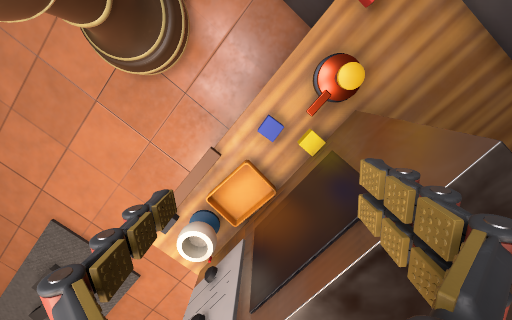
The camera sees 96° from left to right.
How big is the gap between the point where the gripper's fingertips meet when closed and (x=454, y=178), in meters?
0.207

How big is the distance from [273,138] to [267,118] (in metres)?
0.051

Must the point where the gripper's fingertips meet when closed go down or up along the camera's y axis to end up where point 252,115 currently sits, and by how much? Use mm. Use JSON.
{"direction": "up", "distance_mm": 139}

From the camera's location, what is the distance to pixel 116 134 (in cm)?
148.7

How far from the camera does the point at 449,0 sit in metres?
0.502

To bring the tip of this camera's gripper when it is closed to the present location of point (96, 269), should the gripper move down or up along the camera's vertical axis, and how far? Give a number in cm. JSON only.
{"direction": "down", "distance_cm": 1.9}

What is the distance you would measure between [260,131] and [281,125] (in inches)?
2.09

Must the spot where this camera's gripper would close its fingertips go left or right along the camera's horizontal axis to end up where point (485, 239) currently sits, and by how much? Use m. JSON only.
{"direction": "right", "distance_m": 0.069}

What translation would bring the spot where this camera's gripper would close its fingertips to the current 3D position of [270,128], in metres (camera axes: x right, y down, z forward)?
(0.029, -0.102, 0.394)

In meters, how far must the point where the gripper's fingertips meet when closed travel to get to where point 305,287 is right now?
0.206

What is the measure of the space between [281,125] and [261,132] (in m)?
0.051

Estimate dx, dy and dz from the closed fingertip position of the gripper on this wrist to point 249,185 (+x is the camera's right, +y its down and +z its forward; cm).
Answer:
(-2.5, 4.6, 47.1)

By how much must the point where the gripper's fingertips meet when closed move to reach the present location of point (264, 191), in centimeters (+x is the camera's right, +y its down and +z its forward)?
(1.7, 6.3, 47.5)

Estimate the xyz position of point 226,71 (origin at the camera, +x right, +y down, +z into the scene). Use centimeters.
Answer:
(-17.4, -52.3, 135.7)

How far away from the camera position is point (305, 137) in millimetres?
565

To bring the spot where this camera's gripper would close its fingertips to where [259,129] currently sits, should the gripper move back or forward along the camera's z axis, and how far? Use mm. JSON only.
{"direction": "forward", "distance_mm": 395}

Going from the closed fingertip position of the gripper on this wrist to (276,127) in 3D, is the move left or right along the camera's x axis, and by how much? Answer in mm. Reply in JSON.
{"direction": "right", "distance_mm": 43}

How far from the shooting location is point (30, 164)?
1566mm

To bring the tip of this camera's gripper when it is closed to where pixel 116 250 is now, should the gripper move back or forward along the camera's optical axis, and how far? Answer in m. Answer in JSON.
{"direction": "back", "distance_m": 0.062}

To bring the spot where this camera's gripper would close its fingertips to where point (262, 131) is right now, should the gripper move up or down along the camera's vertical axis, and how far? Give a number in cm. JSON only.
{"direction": "up", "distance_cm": 9.5}
